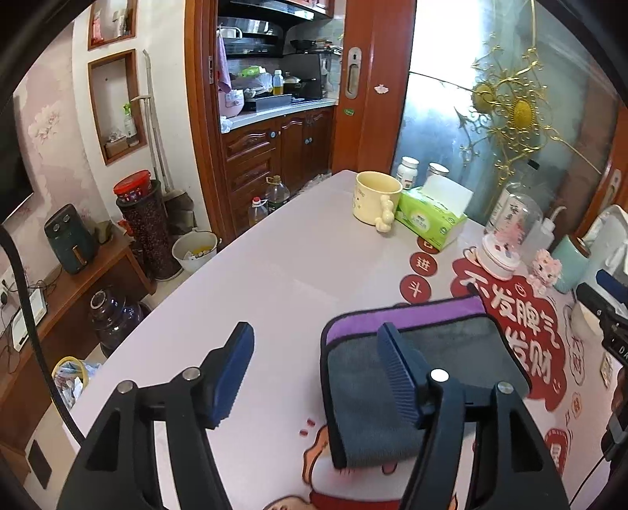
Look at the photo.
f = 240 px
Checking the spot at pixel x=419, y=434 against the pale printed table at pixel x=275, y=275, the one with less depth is the spot at pixel x=419, y=434.
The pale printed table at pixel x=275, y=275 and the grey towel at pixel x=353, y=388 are 21 cm apart.
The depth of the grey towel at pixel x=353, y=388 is 24 cm.
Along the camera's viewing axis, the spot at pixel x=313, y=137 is 175 cm out.
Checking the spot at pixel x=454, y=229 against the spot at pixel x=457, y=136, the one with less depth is the spot at pixel x=454, y=229.
